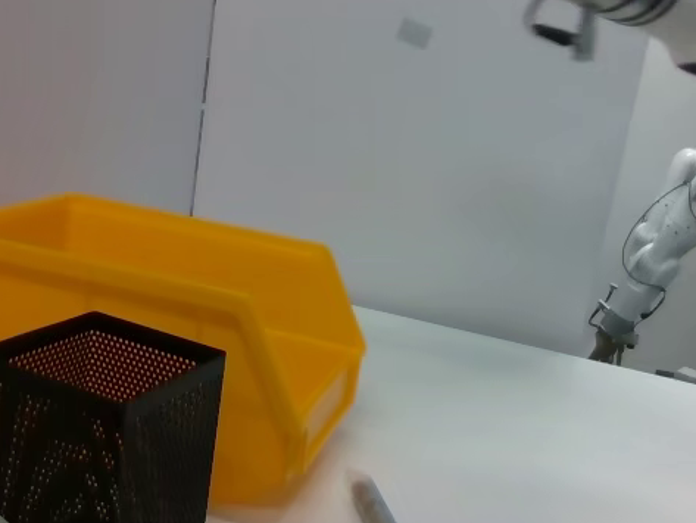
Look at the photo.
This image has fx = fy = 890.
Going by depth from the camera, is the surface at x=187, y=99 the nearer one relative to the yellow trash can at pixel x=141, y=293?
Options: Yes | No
No
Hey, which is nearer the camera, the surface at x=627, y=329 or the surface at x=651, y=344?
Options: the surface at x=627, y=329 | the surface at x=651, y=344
the surface at x=627, y=329
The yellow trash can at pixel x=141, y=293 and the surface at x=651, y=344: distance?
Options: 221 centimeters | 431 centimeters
221 centimeters
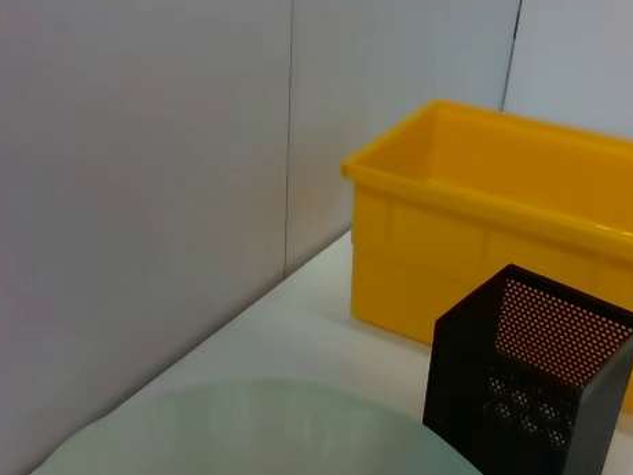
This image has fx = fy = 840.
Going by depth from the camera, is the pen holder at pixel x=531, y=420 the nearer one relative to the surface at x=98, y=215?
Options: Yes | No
Yes
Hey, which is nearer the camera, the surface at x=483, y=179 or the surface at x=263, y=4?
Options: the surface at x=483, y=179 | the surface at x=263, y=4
the surface at x=263, y=4
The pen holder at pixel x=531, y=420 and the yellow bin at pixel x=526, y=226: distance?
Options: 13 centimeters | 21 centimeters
13 centimeters
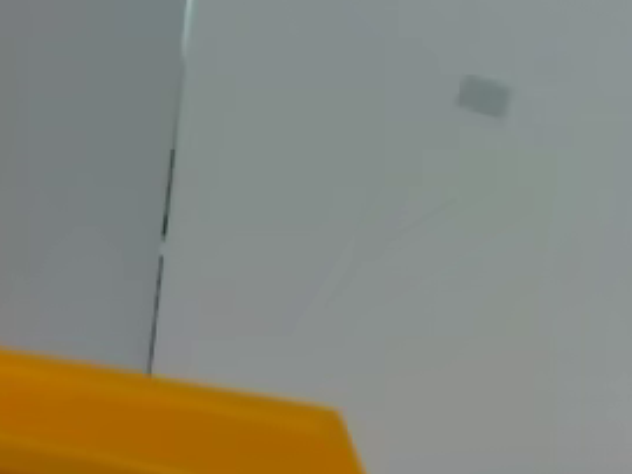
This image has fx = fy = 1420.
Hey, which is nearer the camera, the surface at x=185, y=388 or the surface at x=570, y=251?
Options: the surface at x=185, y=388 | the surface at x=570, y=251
the surface at x=185, y=388
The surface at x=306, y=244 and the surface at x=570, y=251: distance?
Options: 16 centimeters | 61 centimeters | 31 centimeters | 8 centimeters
16 centimeters
